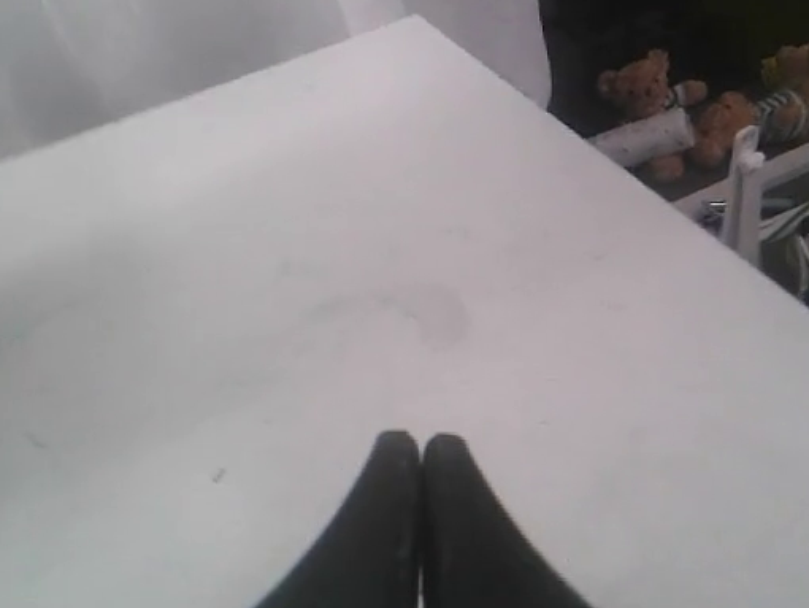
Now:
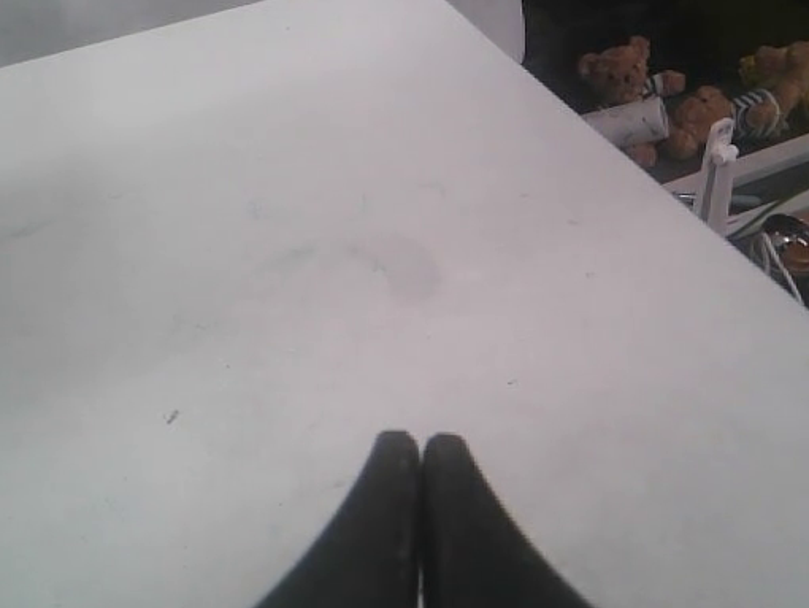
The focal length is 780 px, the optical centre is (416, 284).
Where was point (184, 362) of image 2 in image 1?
[232, 422]
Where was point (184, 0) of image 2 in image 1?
[209, 66]
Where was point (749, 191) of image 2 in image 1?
[780, 193]
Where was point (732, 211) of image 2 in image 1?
[764, 216]
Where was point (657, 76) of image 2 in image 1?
[678, 87]
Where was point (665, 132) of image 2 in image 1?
[690, 142]
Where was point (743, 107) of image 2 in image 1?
[768, 109]
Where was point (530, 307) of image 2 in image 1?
[554, 346]
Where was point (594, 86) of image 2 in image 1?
[614, 102]
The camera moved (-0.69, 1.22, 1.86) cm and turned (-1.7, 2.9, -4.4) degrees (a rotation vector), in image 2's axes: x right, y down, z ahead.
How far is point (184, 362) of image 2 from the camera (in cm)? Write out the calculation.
Same point in image 1: (232, 422)
Lens distortion: small
Without the rotation = (232, 422) rotated by (1.7, -2.9, 4.4) degrees = (181, 384)
Shift in y = 384 - 362 = 22 px
Pixels from centre = 384 - 284 = 100 px
Depth = (focal length · move down - pixels from centre · move ahead) / shift = (780 · 1.22 - 100 · 1.86) / 22 = (951.6 - 186) / 22 = 765.6 / 22 = 34.8 cm
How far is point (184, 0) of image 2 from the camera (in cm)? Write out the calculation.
Same point in image 1: (209, 66)
Lens distortion: small
Without the rotation = (209, 66) rotated by (1.7, -2.9, 4.4) degrees = (183, 20)
Shift in y = 20 - 0 = 20 px
Pixels from centre = 20 - 284 = -264 px
Depth = (focal length · move down - pixels from centre · move ahead) / shift = (780 · 1.22 - (-264) · 1.86) / 20 = (951.6 - (-491.04)) / 20 = 1442.64 / 20 = 72.1 cm
